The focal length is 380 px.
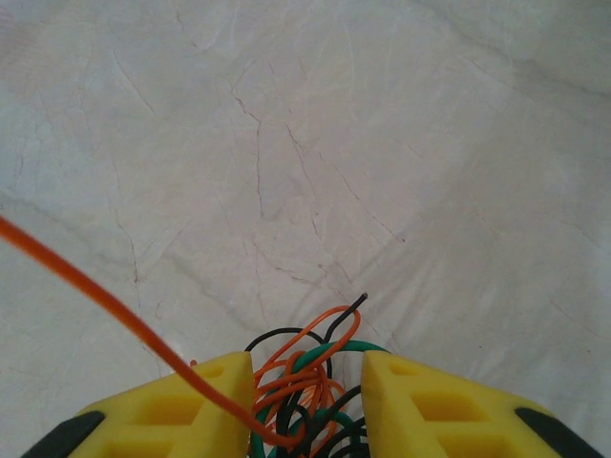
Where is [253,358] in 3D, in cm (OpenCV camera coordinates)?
(-1.9, 5.1, 14.8)

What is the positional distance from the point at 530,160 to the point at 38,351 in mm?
236

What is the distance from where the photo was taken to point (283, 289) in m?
0.16

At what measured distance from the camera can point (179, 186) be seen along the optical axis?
19.7cm

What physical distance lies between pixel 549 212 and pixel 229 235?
0.13m

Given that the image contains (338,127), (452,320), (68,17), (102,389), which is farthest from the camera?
(68,17)

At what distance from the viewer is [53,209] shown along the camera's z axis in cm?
21.3

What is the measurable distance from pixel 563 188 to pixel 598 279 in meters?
0.04

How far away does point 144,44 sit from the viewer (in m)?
0.27

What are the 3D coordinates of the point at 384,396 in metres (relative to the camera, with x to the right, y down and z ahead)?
(0.016, 0.031, 0.070)

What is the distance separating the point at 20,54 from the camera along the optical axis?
30.1cm

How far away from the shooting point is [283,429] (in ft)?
0.37

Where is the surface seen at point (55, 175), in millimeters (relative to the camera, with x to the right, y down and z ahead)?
(-149, -34, 226)

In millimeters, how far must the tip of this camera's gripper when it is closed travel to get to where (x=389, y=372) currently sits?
23

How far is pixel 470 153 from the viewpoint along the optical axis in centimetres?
16.5

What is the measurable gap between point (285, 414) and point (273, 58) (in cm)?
19.4

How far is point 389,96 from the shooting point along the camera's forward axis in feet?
0.62

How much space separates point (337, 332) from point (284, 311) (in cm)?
2.3

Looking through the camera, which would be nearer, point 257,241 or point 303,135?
point 257,241

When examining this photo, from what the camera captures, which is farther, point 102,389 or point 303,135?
point 303,135

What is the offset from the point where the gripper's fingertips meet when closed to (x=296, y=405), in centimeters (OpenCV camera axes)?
(-0.3, 2.0, 2.5)

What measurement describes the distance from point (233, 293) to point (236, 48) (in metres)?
0.16

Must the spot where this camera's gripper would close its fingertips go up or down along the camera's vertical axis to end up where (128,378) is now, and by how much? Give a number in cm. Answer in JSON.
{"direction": "down", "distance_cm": 2.7}

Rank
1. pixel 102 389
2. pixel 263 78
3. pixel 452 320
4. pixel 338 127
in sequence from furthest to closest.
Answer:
pixel 263 78 → pixel 338 127 → pixel 102 389 → pixel 452 320

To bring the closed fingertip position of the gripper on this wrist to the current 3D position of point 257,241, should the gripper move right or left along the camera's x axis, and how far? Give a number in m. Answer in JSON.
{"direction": "left", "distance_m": 0.021}

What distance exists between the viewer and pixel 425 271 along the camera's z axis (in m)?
0.15

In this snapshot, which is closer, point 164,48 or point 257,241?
point 257,241
